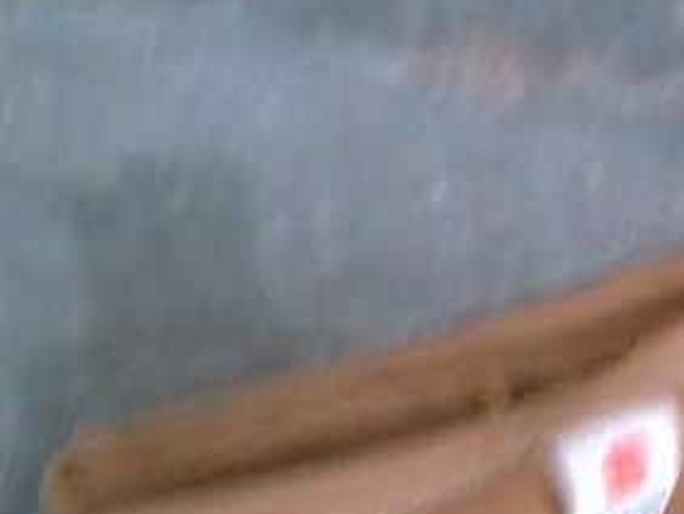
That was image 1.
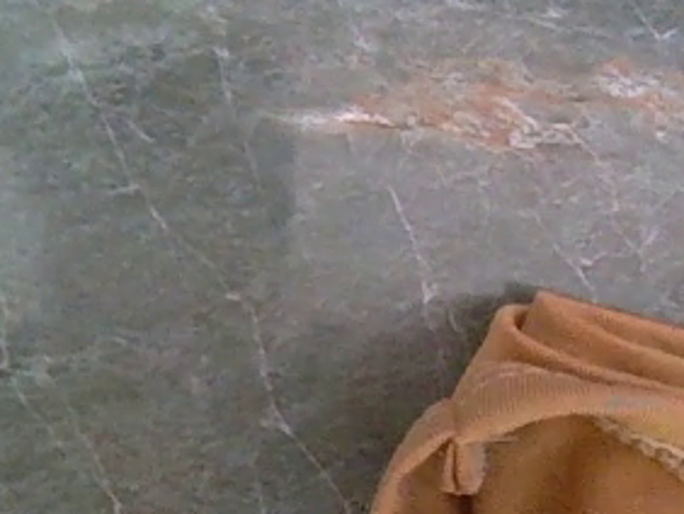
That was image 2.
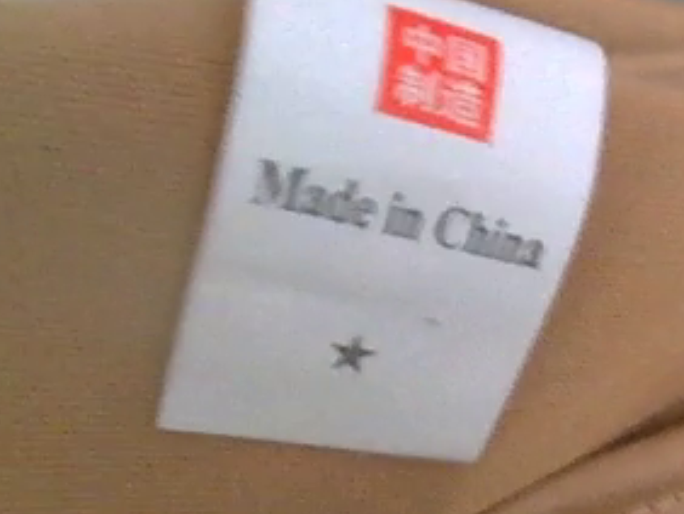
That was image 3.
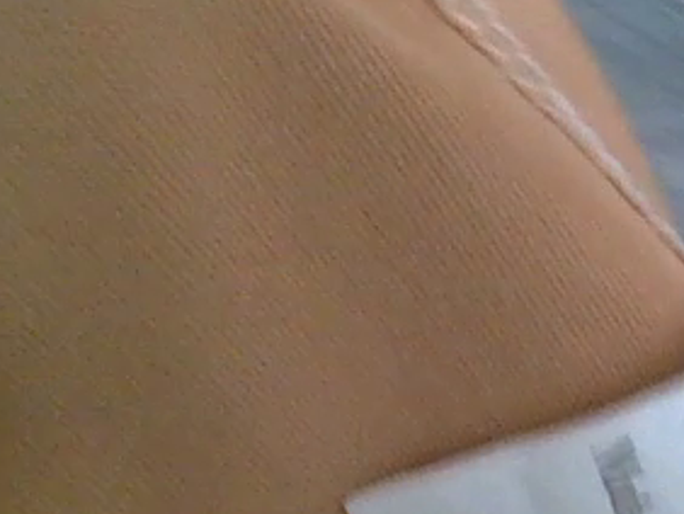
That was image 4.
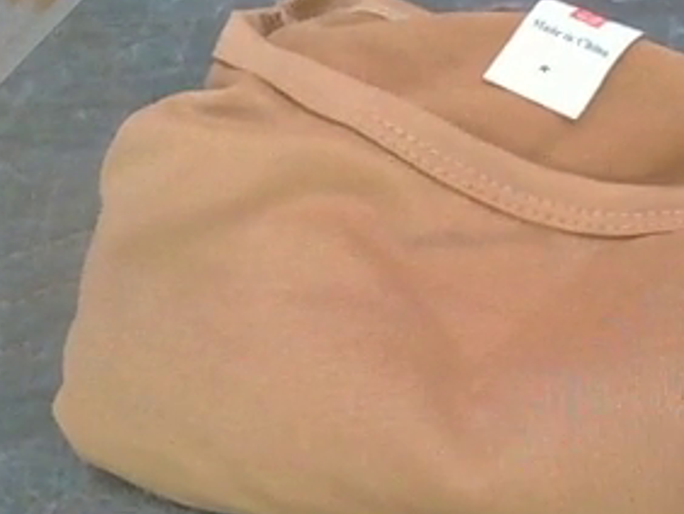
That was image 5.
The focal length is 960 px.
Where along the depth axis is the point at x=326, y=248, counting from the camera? 20.2 centimetres
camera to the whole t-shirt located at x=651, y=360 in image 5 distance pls 16.6 centimetres
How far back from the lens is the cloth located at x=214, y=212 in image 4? 8.4 centimetres
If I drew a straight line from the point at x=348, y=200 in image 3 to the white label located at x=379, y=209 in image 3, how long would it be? 0.3 centimetres
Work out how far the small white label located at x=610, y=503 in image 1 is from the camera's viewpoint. 14.2 centimetres
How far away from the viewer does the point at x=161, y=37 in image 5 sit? 35.9 centimetres
